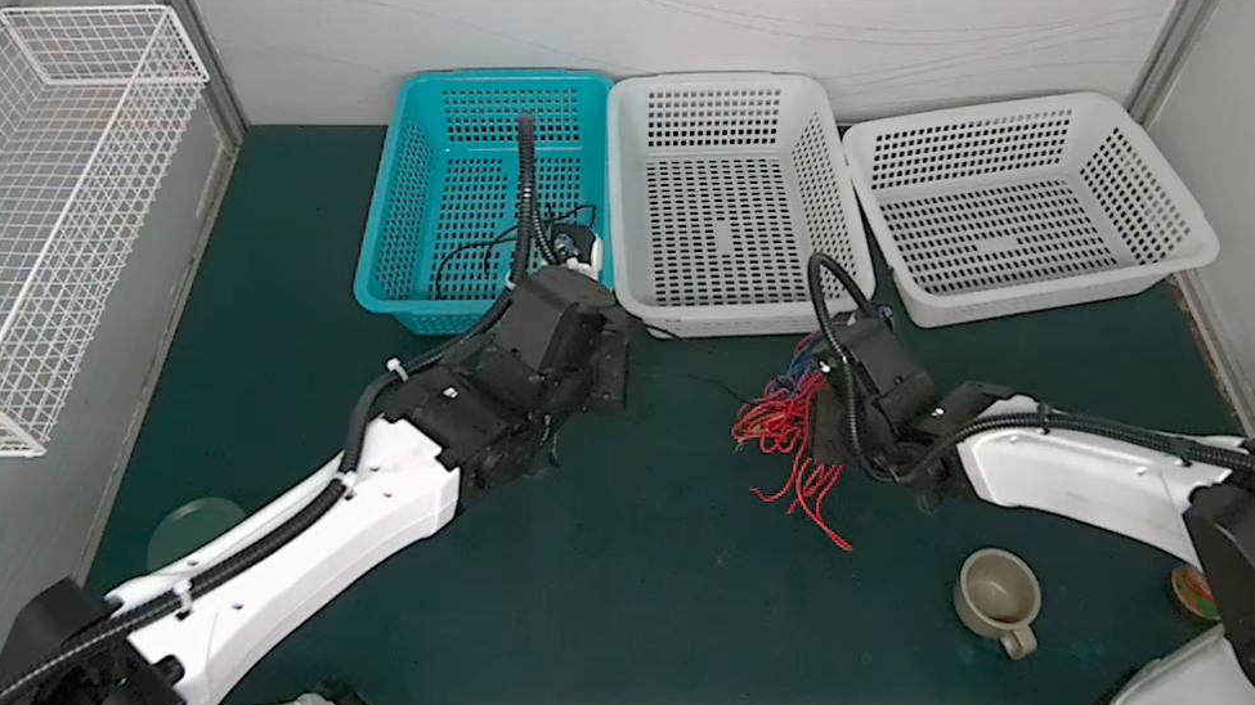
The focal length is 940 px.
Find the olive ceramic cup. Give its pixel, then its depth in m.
(998, 593), 0.856 m
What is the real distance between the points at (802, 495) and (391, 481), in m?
0.47
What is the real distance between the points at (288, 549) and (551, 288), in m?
0.22
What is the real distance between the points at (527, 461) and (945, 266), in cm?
58.3
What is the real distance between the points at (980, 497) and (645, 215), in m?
0.57
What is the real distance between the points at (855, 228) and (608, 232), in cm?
26.7
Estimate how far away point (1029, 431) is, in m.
0.62
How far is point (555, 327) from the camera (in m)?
0.60
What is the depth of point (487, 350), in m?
0.62
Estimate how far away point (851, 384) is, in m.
0.73
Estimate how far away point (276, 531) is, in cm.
47.2
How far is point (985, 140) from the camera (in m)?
1.06
